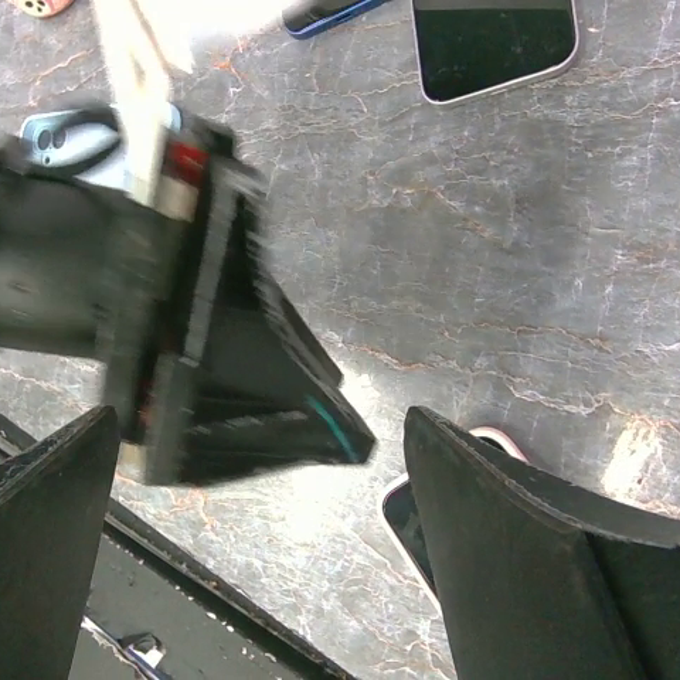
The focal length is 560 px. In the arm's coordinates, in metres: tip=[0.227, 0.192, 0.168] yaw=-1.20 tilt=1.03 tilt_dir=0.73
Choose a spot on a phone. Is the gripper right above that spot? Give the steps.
Phone: pixel (479, 48)
Where the gripper would land: (325, 410)
Offset right in the image ≈ 0.038 m
Offset up in the image ≈ 0.170 m
Image right, in the arm's axes = (cos(yaw), sin(yaw)) = (cos(-1.20), sin(-1.20)) = (0.362, -0.932)
Image up, in the arm's axes = (-sin(yaw), cos(yaw)) = (0.932, 0.362)
Move = offset right × image right + offset up × image up = 0.038 × (0.362, -0.932) + 0.170 × (0.932, 0.362) = (0.172, 0.026) m
Goal = tip + move = (0.227, 0.192) + (0.172, 0.026) = (0.399, 0.218) m
Length of the move = √(0.172² + 0.026²) = 0.174 m
Lined up (within 0.02 m)? 0.174 ≥ 0.02, so no
